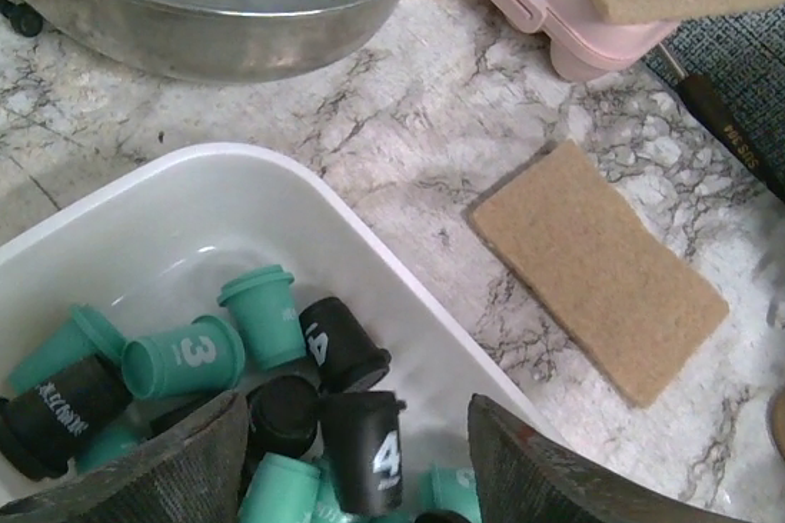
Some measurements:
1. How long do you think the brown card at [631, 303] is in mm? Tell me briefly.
Approximately 146mm.
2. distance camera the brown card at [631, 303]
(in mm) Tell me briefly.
The camera is 330mm from the brown card at [631, 303].
